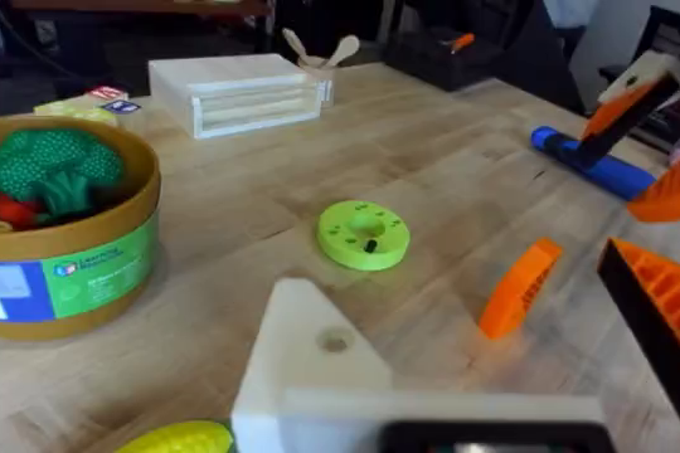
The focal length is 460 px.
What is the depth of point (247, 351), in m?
0.335
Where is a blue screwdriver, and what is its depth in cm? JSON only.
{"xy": [593, 161], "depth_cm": 40.5}
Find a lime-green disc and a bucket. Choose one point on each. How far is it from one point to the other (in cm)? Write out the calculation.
Lime-green disc: at (362, 234), depth ≈ 46.3 cm
Bucket: at (68, 252), depth ≈ 26.5 cm
Offset in the image plane ≈ 15.7 cm
Depth offset = 46.3 - 26.5 = 19.8 cm
Straight-line distance = √(offset in the image plane² + depth offset²) = √(15.7² + 19.8²) = 25.3 cm
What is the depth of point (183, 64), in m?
0.595
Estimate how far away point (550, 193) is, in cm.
64.3
